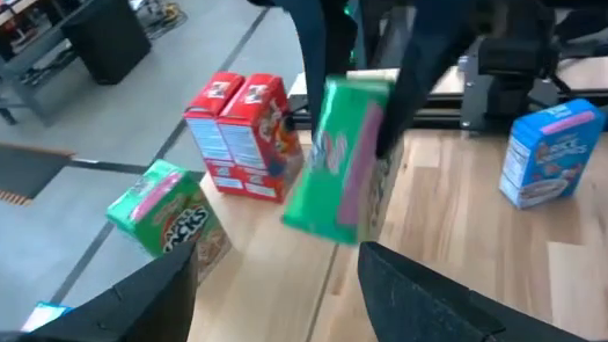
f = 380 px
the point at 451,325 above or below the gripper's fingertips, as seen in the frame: Below.
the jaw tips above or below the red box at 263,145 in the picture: Below.
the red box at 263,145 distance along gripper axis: 26.8 cm.
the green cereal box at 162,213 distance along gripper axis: 19.6 cm.
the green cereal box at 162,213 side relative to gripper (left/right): Left.
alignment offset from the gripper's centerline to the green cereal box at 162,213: Left: 8.4 cm, down: 6.9 cm.
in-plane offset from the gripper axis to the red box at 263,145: Right: 0.3 cm, down: 2.6 cm.
